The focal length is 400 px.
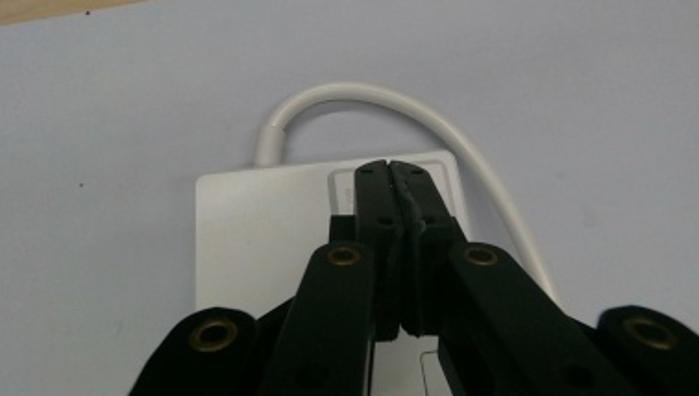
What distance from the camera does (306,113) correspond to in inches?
6.39

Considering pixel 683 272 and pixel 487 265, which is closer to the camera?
pixel 487 265

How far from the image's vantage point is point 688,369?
5.2cm

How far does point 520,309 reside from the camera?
2.42 inches

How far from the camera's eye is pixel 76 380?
0.432ft

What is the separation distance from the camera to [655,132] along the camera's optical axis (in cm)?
16.4

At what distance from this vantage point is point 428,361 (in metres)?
0.112

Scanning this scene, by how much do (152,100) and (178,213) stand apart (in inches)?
1.97

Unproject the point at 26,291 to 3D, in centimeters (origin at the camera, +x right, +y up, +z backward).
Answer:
(-11.0, -3.2, -14.0)

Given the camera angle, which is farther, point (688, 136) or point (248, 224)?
point (688, 136)

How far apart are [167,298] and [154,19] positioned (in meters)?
0.121

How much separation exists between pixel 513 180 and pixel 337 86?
3.09 inches

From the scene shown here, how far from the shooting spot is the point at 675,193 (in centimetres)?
15.5

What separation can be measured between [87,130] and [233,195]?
3.07 inches

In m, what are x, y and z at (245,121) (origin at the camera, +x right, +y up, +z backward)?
(-0.042, 0.031, -0.162)

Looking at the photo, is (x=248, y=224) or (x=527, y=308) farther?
(x=248, y=224)

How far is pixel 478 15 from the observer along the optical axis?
0.181 meters
